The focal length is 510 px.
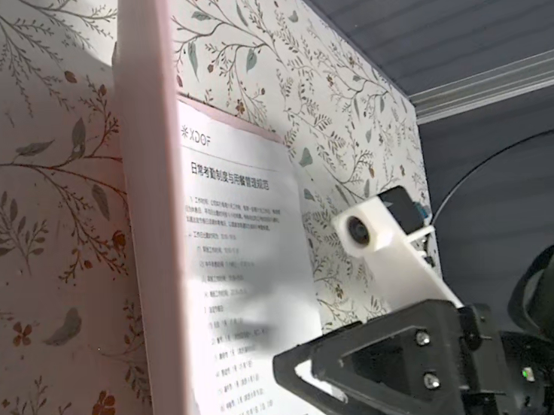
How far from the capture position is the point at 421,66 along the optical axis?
909 millimetres

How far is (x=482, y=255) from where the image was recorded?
923 mm

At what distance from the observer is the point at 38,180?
265mm

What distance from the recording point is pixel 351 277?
23.59 inches

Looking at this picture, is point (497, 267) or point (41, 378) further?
point (497, 267)

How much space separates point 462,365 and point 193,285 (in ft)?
0.532

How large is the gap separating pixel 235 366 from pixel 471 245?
25.14 inches

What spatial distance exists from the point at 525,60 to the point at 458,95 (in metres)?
0.101

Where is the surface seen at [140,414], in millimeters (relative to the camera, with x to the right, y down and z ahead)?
(-83, 117, 304)

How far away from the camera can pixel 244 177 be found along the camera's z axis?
0.448 metres

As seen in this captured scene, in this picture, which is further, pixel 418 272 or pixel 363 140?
pixel 363 140

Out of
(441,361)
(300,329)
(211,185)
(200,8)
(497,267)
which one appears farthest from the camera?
(497,267)

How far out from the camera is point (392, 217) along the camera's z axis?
371 millimetres

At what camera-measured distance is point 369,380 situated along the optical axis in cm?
33.9

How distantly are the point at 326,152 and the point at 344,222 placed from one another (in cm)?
23.8

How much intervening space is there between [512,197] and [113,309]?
0.768 metres

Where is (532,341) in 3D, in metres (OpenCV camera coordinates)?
(0.151, 0.076, 0.380)

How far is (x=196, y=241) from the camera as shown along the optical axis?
1.227 ft

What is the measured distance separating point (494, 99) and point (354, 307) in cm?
53.0

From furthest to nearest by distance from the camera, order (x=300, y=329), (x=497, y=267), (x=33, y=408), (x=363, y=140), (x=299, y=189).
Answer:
(x=497, y=267) > (x=363, y=140) > (x=299, y=189) > (x=300, y=329) > (x=33, y=408)

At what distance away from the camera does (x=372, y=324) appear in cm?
31.9

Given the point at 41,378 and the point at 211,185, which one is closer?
the point at 41,378

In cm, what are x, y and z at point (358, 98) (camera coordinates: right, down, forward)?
(10.2, -14.0, 73.2)
